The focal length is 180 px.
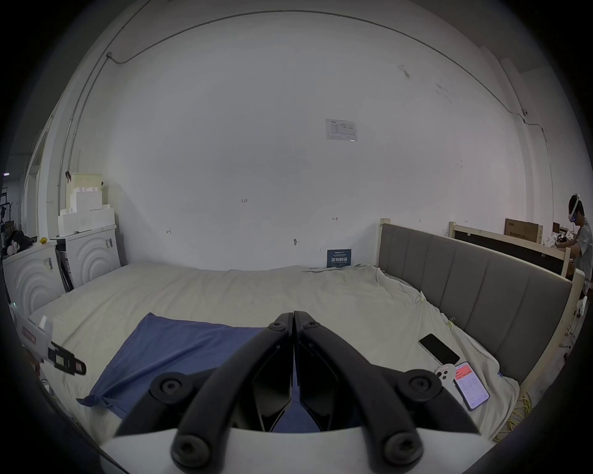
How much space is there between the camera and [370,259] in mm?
1245

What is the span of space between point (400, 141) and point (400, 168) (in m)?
0.23

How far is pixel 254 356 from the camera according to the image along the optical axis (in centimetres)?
6.0

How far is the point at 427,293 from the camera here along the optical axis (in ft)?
1.98

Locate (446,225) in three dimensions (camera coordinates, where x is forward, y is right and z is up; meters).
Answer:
(1.238, 1.380, 0.115)

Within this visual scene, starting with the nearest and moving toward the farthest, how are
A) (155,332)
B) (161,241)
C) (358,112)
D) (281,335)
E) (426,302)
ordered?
1. (281,335)
2. (155,332)
3. (426,302)
4. (358,112)
5. (161,241)

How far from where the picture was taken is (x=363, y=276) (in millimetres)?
963

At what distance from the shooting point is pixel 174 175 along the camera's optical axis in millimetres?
1060

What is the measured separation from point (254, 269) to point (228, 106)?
1.22 meters

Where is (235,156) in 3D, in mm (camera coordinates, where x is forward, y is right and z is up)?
(1070, -421, 554)

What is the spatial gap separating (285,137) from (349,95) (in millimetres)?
623

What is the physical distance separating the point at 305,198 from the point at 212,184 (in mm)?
652

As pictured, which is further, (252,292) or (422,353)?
(252,292)

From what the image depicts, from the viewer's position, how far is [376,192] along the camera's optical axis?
3.808 ft

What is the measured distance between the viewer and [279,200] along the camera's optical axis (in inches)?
44.91

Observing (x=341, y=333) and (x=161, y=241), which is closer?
(x=341, y=333)

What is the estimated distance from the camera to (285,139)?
42.01 inches

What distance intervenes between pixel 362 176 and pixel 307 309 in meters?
0.96

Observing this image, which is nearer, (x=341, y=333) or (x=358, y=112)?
(x=341, y=333)

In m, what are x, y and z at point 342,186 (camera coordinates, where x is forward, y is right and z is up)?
(1.144, 0.316, 0.347)

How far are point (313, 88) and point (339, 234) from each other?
1126 mm

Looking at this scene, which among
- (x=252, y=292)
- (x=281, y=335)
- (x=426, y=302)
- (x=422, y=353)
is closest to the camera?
(x=281, y=335)

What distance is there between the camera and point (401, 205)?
3.892 feet
